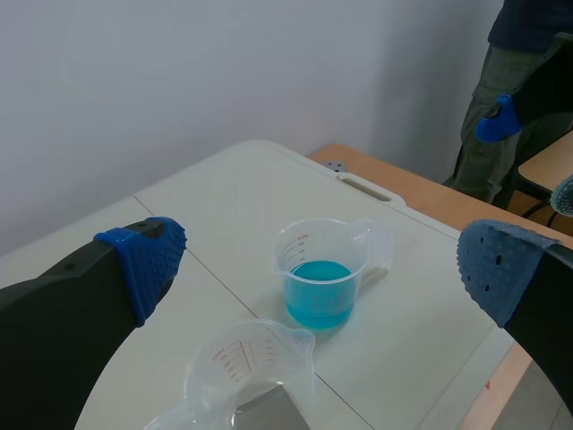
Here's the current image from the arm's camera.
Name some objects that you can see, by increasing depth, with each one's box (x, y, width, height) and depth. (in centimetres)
1. clear plastic measuring cup: [145, 320, 170, 110], 32.5 cm
2. blue liquid: [285, 261, 71, 68], 34.1 cm
3. white plastic board: [136, 141, 375, 289], 34.5 cm
4. clear plastic measuring cup: [273, 218, 120, 110], 40.4 cm

